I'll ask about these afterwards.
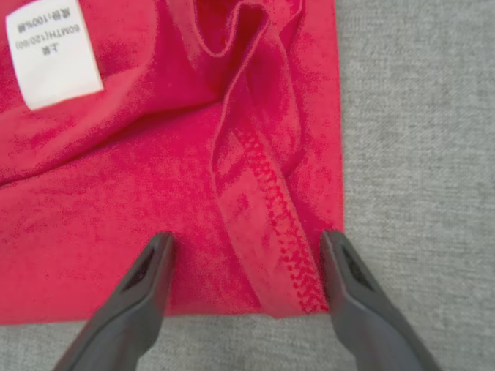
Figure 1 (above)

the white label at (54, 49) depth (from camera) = 0.112 m.
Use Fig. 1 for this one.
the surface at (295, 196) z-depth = 0.104 m.
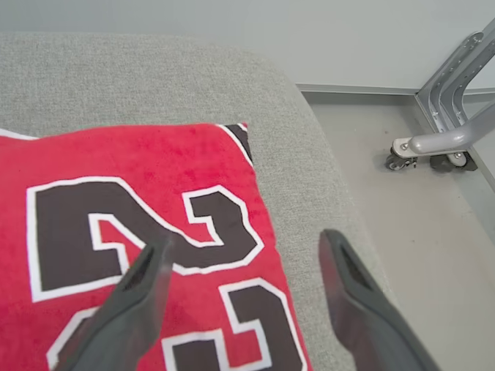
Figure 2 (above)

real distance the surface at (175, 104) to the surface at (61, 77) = 0.079 m.
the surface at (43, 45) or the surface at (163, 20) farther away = The surface at (163, 20).
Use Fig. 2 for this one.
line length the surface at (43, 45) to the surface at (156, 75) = 0.083 m.
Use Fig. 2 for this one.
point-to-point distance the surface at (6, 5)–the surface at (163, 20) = 0.210 m.
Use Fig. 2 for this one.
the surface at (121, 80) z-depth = 0.255 m.
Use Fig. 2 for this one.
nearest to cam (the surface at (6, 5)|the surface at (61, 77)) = The surface at (61, 77).
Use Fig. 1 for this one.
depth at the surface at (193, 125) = 0.114 m.
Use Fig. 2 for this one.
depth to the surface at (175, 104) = 0.254 m.
